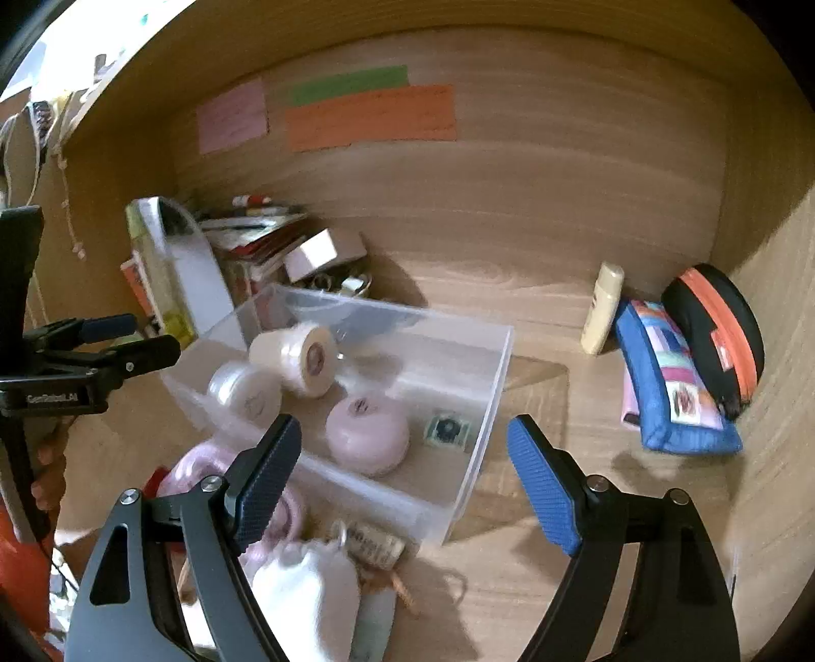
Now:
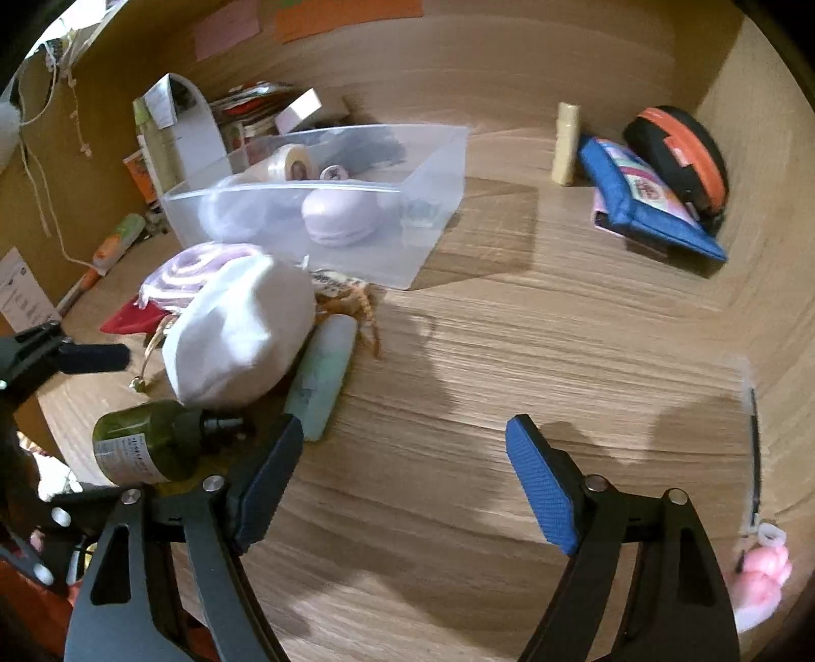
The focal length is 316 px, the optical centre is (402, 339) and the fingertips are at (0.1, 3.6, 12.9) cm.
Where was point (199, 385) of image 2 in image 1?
out of view
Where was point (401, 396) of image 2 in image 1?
[436, 652]
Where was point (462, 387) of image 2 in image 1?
[490, 642]
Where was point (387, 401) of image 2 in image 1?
[424, 655]
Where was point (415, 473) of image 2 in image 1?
out of view
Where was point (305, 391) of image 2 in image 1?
[357, 656]
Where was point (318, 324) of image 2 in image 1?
[362, 601]
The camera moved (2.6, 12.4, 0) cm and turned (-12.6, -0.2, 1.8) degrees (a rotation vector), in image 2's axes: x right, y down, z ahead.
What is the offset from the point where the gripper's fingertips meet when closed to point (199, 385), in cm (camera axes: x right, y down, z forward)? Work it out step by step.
Same point in image 1: out of view, so can't triangulate
Estimated depth ≈ 11.2 cm
Right of the camera ≈ -8.6 cm
Down from the camera ≈ 1.9 cm
From the fingertips = (right, down, depth) - fingertips = (-8.6, 1.9, 11.2) - (0.1, 3.6, 12.9) = (-8.7, -1.7, -1.7) cm
Between the fingers? no
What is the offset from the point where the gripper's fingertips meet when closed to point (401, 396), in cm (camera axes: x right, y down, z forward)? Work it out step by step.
Same point in image 1: (436, 652)
Lens distortion: too large to triangulate
Estimated depth ≈ 15.0 cm
Right of the camera = (x - centre x) * depth / focal length = (401 - 402) * 15.0 / 316 = 0.0 cm
Down from the camera = (y - centre y) * depth / focal length = (396 - 339) * 15.0 / 316 = 2.7 cm
From the fingertips = (right, down, depth) - fingertips = (0.0, 2.7, 15.0) - (0.1, 3.6, 12.9) = (-0.1, -0.9, 2.1) cm
Between the fingers? no
